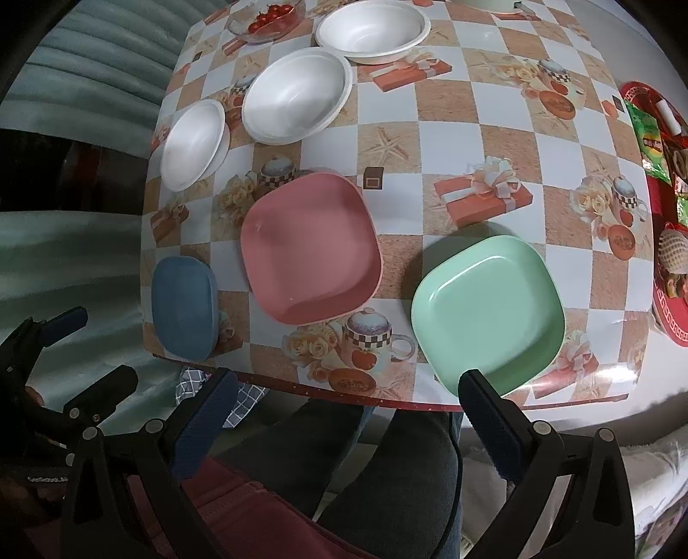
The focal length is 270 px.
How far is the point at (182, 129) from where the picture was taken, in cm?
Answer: 27.8 cm.
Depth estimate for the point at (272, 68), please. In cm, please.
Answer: 23.2 cm.
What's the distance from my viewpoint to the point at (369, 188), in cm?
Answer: 24.9 cm.
